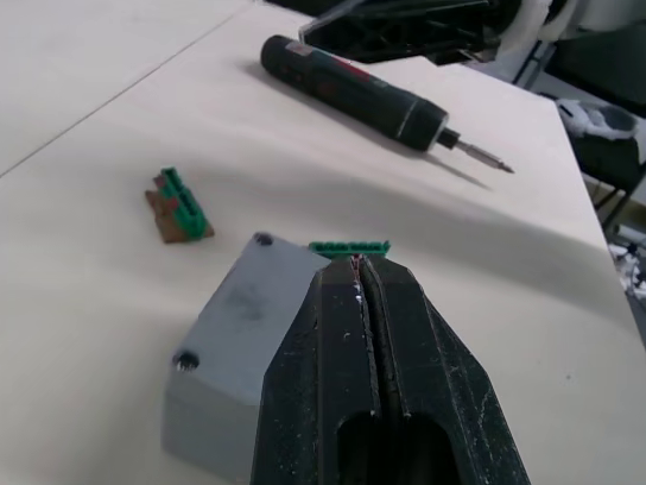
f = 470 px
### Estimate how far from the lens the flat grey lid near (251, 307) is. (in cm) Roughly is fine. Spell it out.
fifteen centimetres

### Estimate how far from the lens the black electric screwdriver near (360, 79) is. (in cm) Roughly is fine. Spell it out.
thirty-seven centimetres

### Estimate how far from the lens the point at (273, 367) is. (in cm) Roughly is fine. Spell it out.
six centimetres

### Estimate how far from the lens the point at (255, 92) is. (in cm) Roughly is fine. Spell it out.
thirty-seven centimetres

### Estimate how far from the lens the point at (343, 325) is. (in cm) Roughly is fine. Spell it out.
seven centimetres

